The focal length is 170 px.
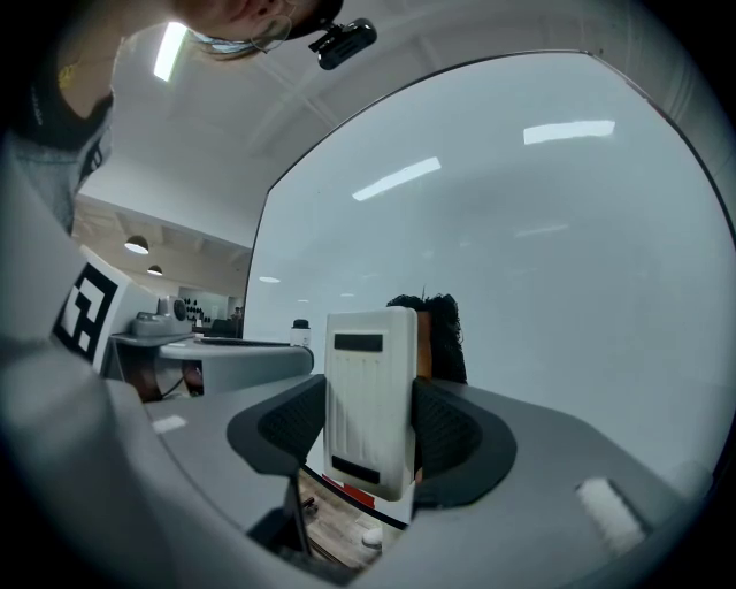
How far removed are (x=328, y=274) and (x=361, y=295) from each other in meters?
0.09

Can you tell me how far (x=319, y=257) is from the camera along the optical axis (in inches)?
13.06

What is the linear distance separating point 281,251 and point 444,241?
16.54 inches

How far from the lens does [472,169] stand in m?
0.18

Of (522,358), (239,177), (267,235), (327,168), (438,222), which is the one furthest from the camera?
(239,177)

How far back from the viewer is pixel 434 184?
0.21 m

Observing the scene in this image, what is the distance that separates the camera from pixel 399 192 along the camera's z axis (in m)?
0.24

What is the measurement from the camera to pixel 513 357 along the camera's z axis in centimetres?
13.6

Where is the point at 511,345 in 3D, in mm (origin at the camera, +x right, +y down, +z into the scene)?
(139, 52, 139)

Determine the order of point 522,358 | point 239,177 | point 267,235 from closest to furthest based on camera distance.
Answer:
point 522,358, point 267,235, point 239,177

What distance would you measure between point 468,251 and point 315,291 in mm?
262

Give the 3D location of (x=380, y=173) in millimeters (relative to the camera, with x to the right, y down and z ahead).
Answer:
(19, -212, 273)

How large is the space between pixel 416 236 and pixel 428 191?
7.0 cm

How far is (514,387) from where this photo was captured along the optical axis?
12.9cm

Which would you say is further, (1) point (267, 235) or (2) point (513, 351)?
(1) point (267, 235)

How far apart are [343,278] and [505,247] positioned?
22.9 centimetres

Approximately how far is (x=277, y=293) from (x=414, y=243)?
364mm

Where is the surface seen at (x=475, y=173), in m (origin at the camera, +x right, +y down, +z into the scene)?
(0.137, -0.155, 0.178)

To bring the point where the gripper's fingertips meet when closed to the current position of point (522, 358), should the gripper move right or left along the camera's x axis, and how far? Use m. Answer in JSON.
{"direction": "right", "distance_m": 0.156}

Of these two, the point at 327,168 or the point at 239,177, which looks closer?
the point at 327,168

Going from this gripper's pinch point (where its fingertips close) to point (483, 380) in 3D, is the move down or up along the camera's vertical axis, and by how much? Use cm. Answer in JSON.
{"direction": "down", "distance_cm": 3.7}

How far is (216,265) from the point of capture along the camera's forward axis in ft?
17.18

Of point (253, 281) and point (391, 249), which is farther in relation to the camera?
point (253, 281)

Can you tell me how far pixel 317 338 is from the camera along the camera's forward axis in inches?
11.75

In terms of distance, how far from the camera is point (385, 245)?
0.801 ft

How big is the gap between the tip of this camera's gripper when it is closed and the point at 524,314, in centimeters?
16.5

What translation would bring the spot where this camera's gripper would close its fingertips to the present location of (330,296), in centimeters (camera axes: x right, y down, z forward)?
(-6.0, -4.7, 18.9)
